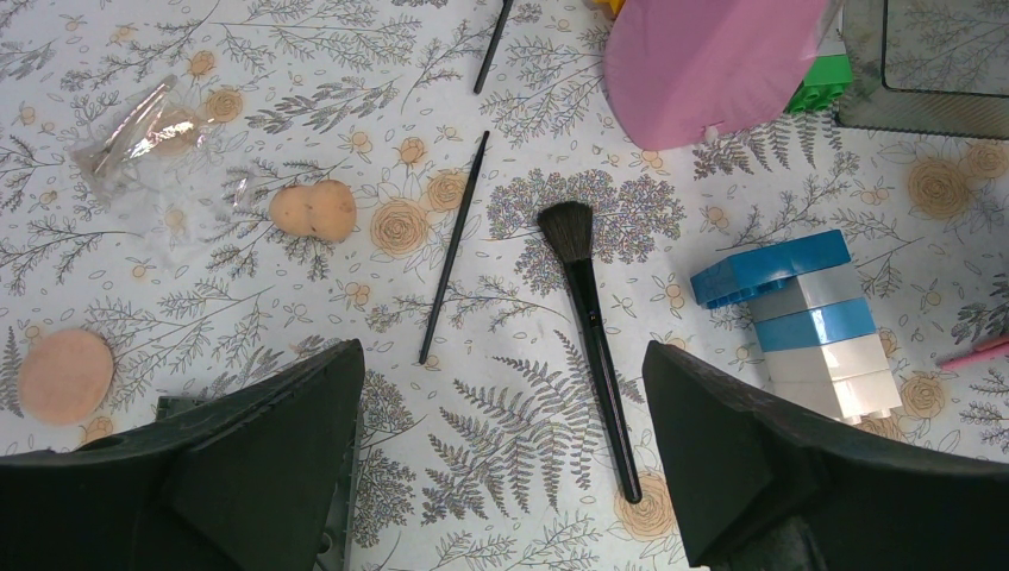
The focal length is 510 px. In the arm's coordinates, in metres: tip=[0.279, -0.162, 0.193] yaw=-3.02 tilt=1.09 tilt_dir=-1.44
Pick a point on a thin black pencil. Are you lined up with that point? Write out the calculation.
Thin black pencil: pixel (477, 159)
Where the gripper would land if it went straight down: (505, 381)
Error right in the image ≈ -0.021 m
Error up in the image ≈ 0.150 m
Image right, in the arm's axes = (cos(yaw), sin(yaw)) = (cos(-3.02), sin(-3.02)) = (-0.993, -0.121)
Image up, in the arm's axes = (-sin(yaw), cos(yaw)) = (0.121, -0.993)
Move = error right × image right + error up × image up = -0.021 × (-0.993, -0.121) + 0.150 × (0.121, -0.993) = (0.039, -0.146) m
Goal = tip + move = (0.279, -0.162) + (0.039, -0.146) = (0.318, -0.308) m
Distance to move = √(0.039² + (-0.146)²) = 0.151 m
Lined up (within 0.02 m)? 0.151 ≥ 0.02, so no
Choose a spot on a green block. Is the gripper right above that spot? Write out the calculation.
Green block: pixel (828, 77)
Where the gripper would land if it went straight down: (505, 381)
Error right in the image ≈ 0.207 m
Error up in the image ≈ 0.191 m
Image right, in the arm's axes = (cos(yaw), sin(yaw)) = (cos(-3.02), sin(-3.02)) = (-0.993, -0.121)
Image up, in the arm's axes = (-sin(yaw), cos(yaw)) = (0.121, -0.993)
Move = error right × image right + error up × image up = 0.207 × (-0.993, -0.121) + 0.191 × (0.121, -0.993) = (-0.182, -0.215) m
Goal = tip + move = (0.279, -0.162) + (-0.182, -0.215) = (0.097, -0.377) m
Distance to move = √((-0.182)² + (-0.215)²) = 0.282 m
Lined up (within 0.02 m)? 0.282 ≥ 0.02, so no
